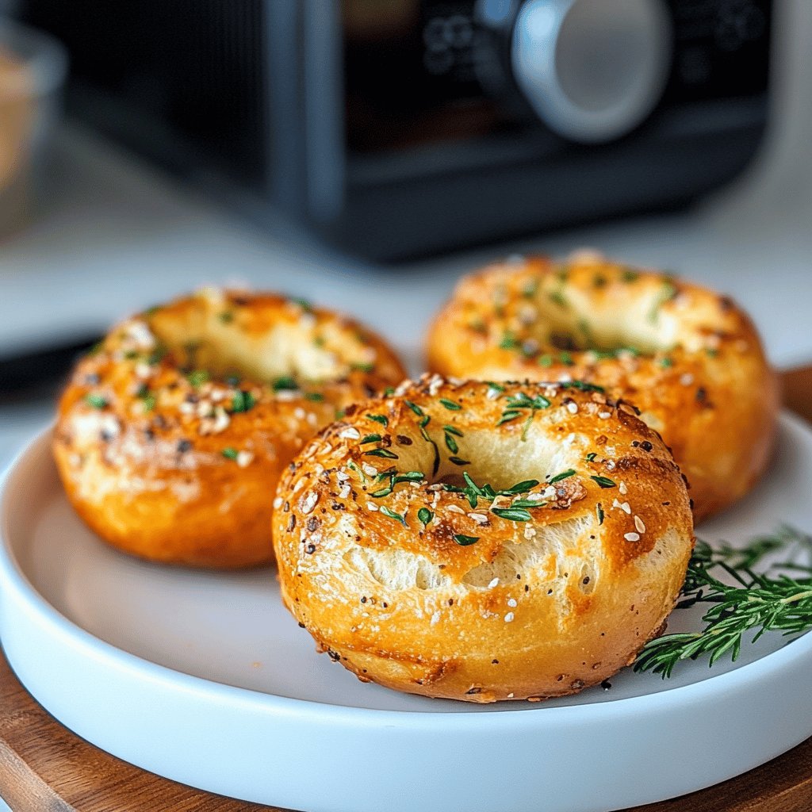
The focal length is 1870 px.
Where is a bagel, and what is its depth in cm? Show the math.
Location: (484, 538)
Edges: (276, 545), (691, 532)
Apparent size = √((691 - 276)² + (545 - 532)²) = 415 px
Actual size ≈ 9.4 cm
Depth = focal length × actual size / apparent size = 1870 × 9.4 / 415 = 42.4 cm
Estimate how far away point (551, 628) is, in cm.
41.6
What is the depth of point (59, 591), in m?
0.482
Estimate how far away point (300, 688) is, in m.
0.445
